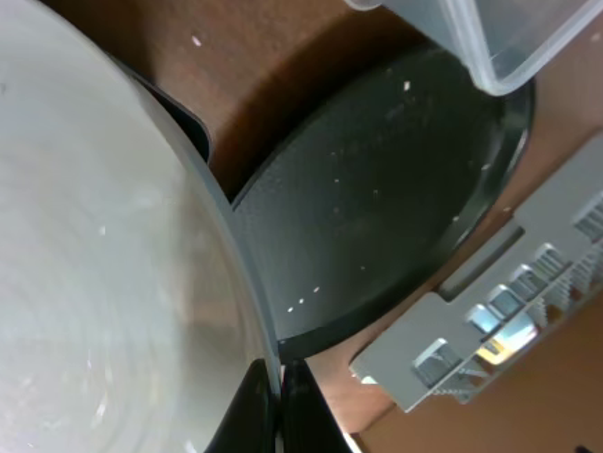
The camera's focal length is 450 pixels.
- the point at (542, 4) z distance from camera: 7.4 in
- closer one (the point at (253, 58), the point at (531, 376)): The point at (253, 58)
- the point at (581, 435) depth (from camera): 38.3 in
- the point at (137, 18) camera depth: 7.3 in
